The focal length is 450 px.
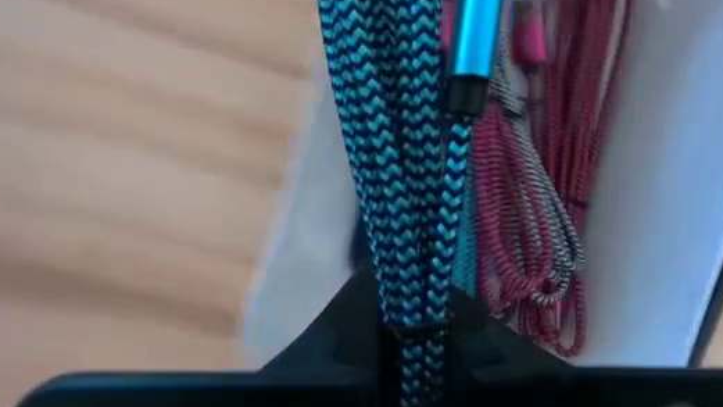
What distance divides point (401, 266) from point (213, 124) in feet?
0.52

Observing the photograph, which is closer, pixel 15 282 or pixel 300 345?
pixel 300 345

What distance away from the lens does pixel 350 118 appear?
7.9cm

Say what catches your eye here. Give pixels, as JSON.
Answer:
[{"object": "teal cable", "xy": [390, 127]}, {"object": "magenta-red cable", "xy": [539, 210]}]

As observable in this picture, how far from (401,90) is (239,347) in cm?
18.4

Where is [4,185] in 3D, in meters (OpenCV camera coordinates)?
(-0.167, -0.008, 0.206)

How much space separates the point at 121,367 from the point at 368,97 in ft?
0.69

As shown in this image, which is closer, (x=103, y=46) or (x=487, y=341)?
(x=487, y=341)

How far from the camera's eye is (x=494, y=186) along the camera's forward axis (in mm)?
172

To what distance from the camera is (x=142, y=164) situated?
20.9cm

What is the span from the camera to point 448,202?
77 millimetres

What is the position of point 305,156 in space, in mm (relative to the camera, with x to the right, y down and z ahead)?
(-26, -22, 213)

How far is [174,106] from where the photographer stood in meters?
0.21

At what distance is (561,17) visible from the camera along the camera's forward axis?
7.87 inches

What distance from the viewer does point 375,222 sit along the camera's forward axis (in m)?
0.08

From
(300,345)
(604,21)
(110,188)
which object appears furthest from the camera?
(110,188)

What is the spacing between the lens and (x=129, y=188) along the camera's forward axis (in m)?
0.21

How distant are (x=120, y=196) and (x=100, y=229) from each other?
19mm
